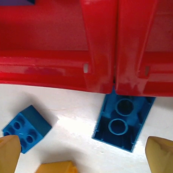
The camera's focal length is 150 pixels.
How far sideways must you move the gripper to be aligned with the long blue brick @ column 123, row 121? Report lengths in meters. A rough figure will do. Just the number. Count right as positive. 0.03
